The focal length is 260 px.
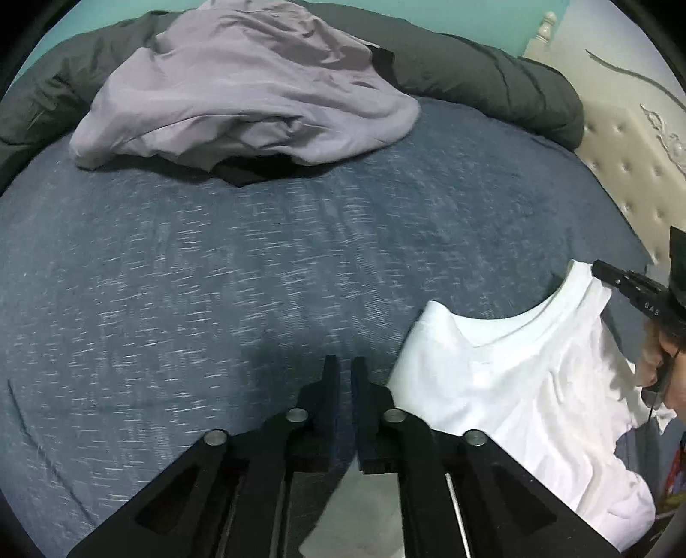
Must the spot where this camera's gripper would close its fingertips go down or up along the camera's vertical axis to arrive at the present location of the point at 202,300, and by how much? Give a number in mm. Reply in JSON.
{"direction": "up", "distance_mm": 29}

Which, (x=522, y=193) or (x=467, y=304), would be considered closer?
(x=467, y=304)

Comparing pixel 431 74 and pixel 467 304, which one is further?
pixel 431 74

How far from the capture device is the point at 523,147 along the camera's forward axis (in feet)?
1.50

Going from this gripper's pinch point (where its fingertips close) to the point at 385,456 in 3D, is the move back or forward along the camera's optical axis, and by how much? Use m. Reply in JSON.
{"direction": "back", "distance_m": 0.068}

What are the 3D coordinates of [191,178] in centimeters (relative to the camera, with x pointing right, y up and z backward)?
(-14.2, 10.4, -20.0)

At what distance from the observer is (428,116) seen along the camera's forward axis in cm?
39.2

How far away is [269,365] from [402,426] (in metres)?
0.10

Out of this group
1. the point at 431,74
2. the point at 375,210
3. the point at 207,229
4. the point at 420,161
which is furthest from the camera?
the point at 431,74

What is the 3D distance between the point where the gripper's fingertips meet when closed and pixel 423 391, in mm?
56

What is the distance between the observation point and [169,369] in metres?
0.13

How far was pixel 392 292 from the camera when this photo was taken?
18.9 centimetres

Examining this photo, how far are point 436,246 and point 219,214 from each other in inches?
7.36

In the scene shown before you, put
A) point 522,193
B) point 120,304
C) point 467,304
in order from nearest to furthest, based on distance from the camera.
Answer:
point 120,304, point 467,304, point 522,193

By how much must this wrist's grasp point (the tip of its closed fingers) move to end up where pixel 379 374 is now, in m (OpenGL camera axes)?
(0.022, -0.017, -0.026)

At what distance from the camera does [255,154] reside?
195 millimetres

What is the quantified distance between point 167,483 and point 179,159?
242mm

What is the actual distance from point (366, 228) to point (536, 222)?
0.916 feet

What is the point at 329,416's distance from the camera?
0.08m

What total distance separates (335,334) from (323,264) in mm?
53

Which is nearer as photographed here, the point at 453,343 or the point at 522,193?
the point at 453,343

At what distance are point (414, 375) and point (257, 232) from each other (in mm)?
149

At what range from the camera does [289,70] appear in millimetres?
208

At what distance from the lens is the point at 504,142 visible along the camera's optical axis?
0.43 m

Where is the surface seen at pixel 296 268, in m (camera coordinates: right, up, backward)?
(-0.033, 0.015, -0.181)

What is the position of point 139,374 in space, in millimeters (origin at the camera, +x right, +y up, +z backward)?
(-126, -51, -120)

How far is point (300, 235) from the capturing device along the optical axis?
19.6cm
